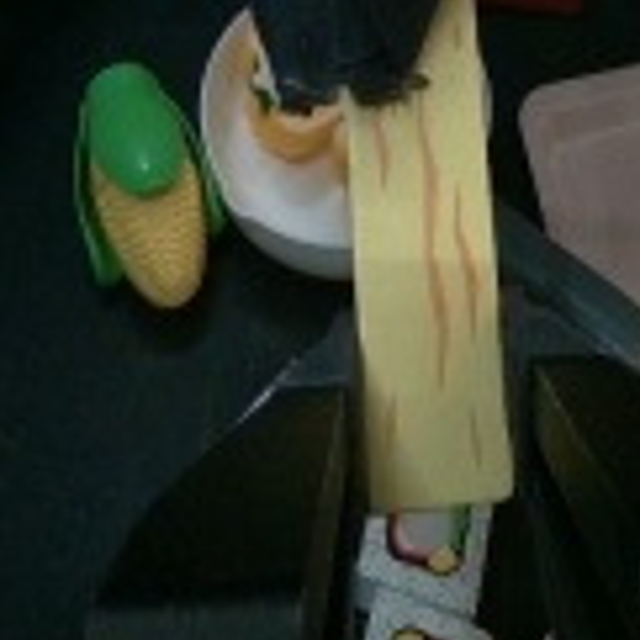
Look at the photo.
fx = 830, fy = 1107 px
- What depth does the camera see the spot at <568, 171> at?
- 14.6 inches
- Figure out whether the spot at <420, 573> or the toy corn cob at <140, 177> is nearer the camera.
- the spot at <420, 573>
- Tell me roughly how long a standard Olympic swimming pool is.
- A standard Olympic swimming pool is 50 metres long.
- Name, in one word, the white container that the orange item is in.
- Bowl
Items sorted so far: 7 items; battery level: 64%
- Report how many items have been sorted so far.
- 7 items
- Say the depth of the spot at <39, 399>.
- 13.4 inches
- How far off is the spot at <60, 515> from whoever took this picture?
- 12.5 inches
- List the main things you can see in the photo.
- toy corn, white bowl, yellow strip, picture cards, pale tray
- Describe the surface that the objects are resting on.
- The objects are resting on a dark, nearly black surface.
